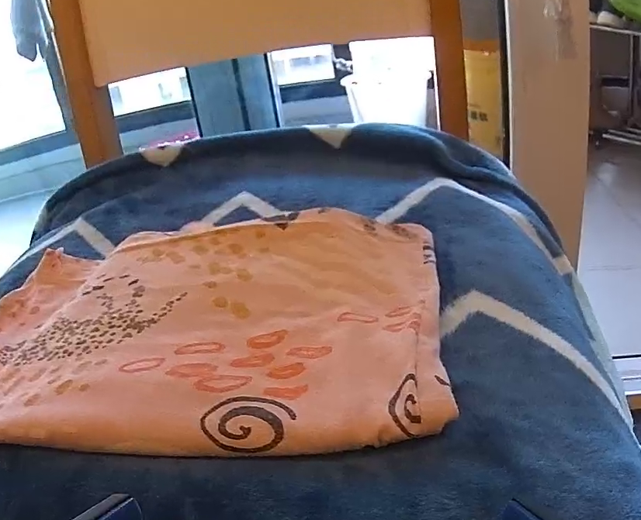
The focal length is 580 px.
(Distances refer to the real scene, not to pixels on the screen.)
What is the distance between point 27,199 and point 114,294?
7.765ft

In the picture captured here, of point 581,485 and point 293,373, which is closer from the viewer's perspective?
point 581,485

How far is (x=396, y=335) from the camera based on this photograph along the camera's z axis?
0.873 ft

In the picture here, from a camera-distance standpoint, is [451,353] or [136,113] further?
[136,113]

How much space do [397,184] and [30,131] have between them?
231.5 centimetres

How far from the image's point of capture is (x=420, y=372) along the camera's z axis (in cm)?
24.3

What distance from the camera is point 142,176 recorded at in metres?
0.506

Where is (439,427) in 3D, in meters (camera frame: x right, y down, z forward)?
(0.048, 0.066, 0.221)

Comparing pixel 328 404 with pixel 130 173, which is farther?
pixel 130 173

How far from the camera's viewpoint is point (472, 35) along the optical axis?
1.828 meters

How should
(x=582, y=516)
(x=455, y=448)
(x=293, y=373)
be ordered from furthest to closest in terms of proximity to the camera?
1. (x=293, y=373)
2. (x=455, y=448)
3. (x=582, y=516)

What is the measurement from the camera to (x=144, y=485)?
0.219 m

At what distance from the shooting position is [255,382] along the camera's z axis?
250 millimetres

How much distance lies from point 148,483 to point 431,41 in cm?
48.9

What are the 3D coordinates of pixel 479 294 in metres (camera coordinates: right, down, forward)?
(0.085, 0.017, 0.303)

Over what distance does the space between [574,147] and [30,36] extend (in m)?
2.157

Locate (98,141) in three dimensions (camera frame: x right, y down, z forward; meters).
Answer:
(-0.219, -0.126, 0.545)

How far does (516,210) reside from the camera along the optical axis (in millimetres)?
393

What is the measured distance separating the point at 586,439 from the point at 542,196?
1.553 feet

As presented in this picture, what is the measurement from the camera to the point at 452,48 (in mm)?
546

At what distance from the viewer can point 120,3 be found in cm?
49.1

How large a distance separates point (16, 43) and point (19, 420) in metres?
2.288

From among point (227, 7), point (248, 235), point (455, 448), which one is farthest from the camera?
point (227, 7)
